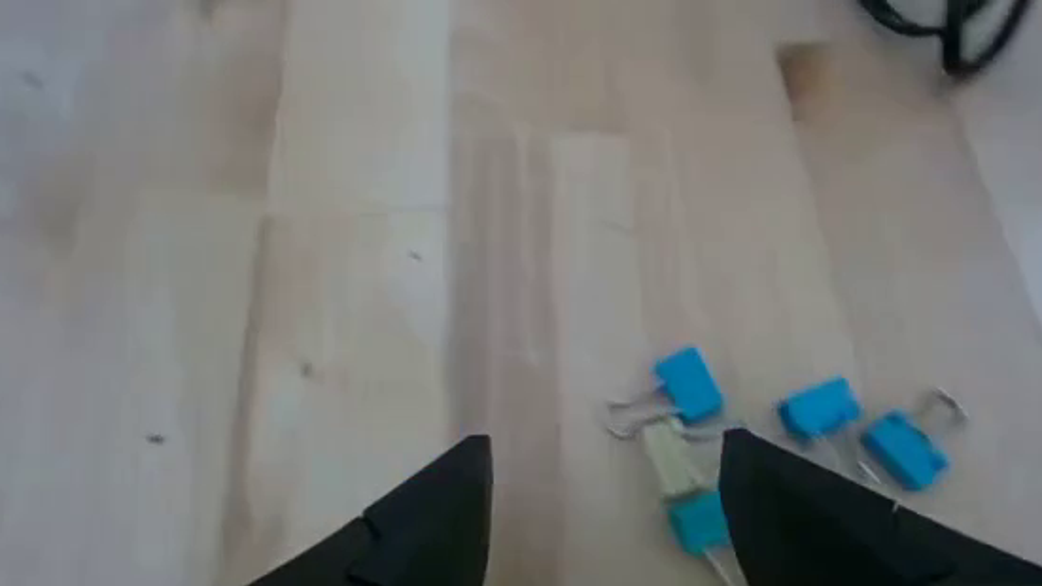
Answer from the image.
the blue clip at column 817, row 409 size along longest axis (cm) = 1.6
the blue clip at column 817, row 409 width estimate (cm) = 1.0
